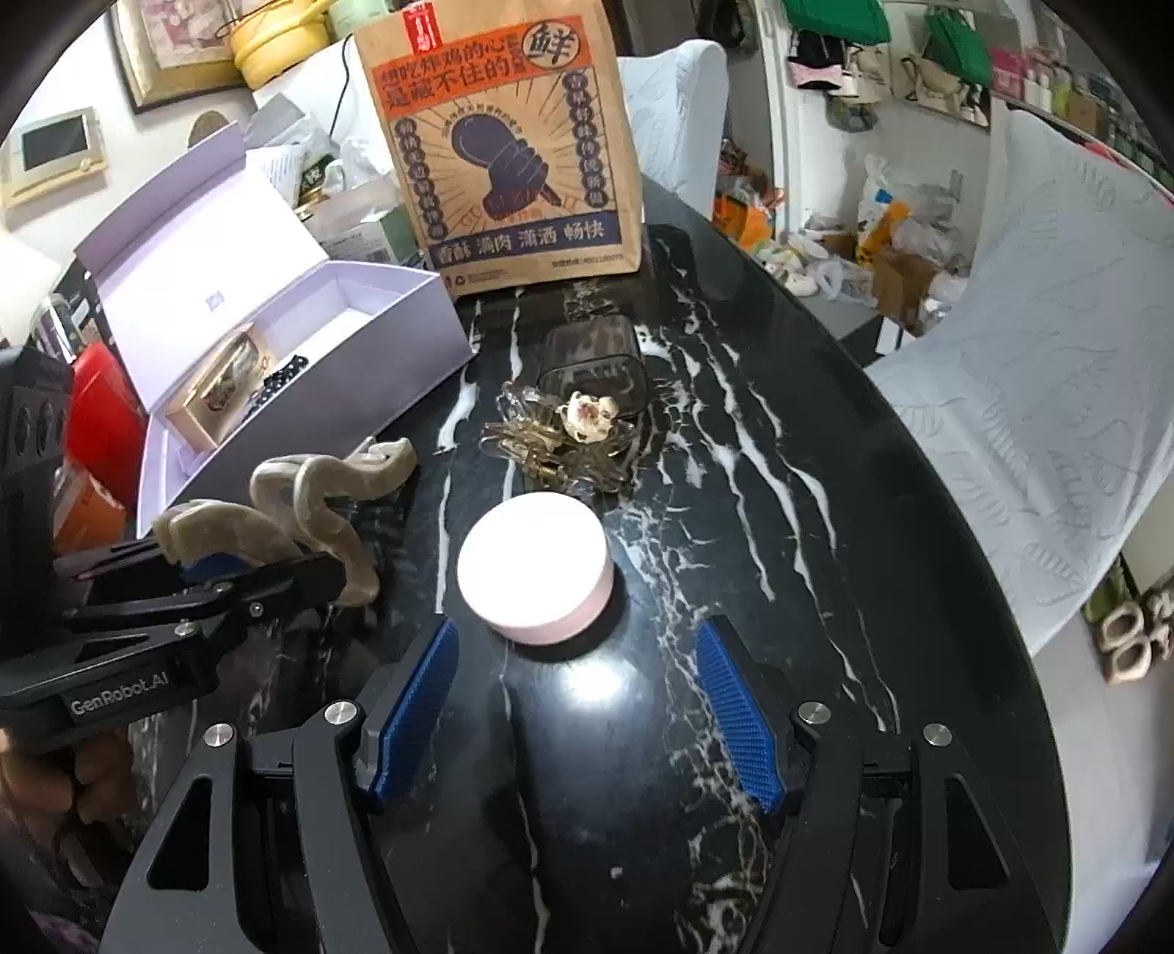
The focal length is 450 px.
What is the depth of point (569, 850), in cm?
10.2
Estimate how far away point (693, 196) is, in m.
0.467
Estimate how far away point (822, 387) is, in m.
0.189
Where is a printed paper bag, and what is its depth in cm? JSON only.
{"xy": [507, 147], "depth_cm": 21.8}
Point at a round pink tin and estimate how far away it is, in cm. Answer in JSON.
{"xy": [534, 576], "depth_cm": 13.6}
